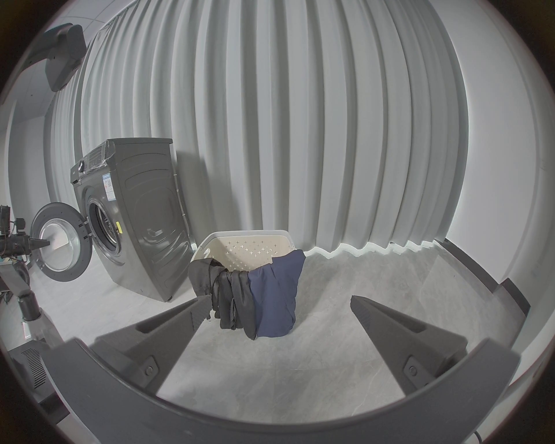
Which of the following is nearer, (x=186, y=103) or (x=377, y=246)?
(x=186, y=103)

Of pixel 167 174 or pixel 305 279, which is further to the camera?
pixel 305 279

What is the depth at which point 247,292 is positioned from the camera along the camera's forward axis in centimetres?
46.5

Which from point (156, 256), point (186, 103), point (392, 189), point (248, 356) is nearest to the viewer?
point (248, 356)

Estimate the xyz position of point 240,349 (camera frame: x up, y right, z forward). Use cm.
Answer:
(-53.2, -15.5, 49.2)

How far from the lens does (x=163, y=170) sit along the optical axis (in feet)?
2.157

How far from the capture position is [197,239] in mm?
1066

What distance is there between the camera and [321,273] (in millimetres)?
919

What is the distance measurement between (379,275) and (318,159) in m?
0.845

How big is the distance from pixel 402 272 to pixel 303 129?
1.147 metres

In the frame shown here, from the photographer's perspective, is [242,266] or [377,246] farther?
[377,246]

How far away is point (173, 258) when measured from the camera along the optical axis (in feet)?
2.457

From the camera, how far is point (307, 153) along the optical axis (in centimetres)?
81.4

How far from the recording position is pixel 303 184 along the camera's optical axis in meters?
0.902

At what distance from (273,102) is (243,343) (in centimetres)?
119.6

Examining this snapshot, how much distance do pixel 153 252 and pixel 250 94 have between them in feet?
3.279

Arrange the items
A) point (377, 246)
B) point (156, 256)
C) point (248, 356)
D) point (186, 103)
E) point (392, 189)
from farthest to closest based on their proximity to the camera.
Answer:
point (377, 246)
point (392, 189)
point (186, 103)
point (156, 256)
point (248, 356)

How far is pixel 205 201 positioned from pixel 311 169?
2.499 feet

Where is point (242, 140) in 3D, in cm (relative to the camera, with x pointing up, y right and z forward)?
(46.6, -20.3, 77.9)

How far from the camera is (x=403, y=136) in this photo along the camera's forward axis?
0.710m

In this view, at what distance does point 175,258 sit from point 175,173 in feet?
1.682

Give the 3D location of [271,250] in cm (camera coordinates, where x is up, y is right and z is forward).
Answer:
(-14.2, -3.1, 73.0)

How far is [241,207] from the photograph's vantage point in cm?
100.7
